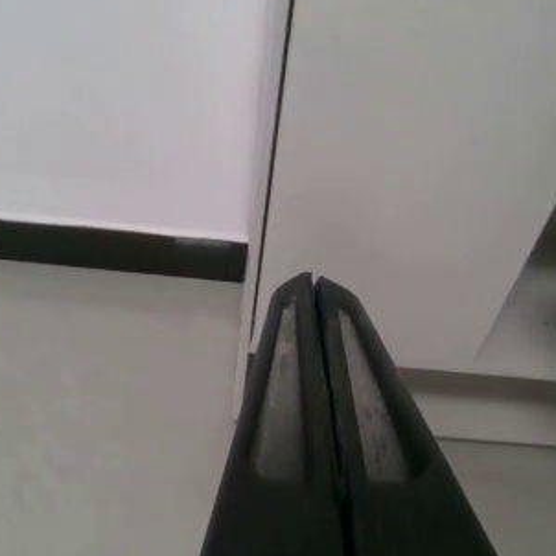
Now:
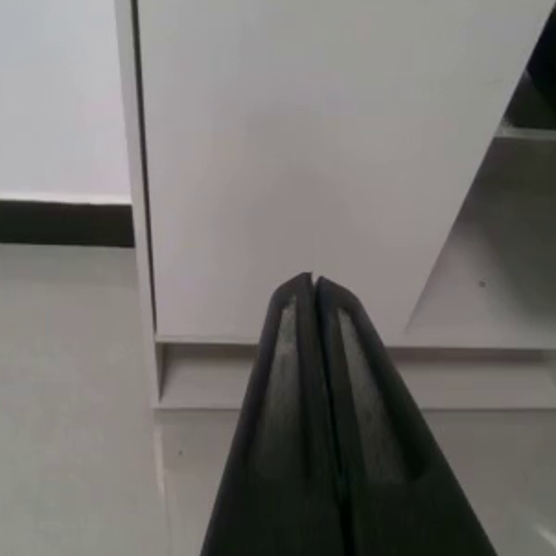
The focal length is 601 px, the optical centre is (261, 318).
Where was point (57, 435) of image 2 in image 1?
[147, 439]
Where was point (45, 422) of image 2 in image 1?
[136, 427]
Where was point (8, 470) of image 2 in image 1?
[102, 466]
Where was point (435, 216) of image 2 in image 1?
[513, 249]
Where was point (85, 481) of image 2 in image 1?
[172, 482]
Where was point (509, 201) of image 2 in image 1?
out of view
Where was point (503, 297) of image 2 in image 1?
out of view
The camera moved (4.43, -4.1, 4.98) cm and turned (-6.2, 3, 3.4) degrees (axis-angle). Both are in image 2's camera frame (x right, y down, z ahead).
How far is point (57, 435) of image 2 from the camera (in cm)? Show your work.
Match in image 1: (147, 439)
Lens distortion: small
Without the rotation = (147, 439) rotated by (6.2, -3, -3.4) degrees = (122, 381)
Parallax in x = 122 - 57 = 65 px
Pixels from centre = 122 - 261 = -139 px
Depth = (focal length · move right - pixels from centre · move ahead) / parallax = (601 · 4.43 - (-139) · 4.98) / 65 = (2662.43 - (-692.22)) / 65 = 3354.65 / 65 = 51.6 cm
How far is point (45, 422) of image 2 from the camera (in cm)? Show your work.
Match in image 1: (136, 427)
Lens distortion: small
Without the rotation = (136, 427) rotated by (6.2, -3, -3.4) degrees = (110, 370)
Parallax in x = 110 - 45 = 65 px
Pixels from centre = 110 - 261 = -151 px
Depth = (focal length · move right - pixels from centre · move ahead) / parallax = (601 · 4.43 - (-151) · 4.98) / 65 = (2662.43 - (-751.98)) / 65 = 3414.41 / 65 = 52.5 cm
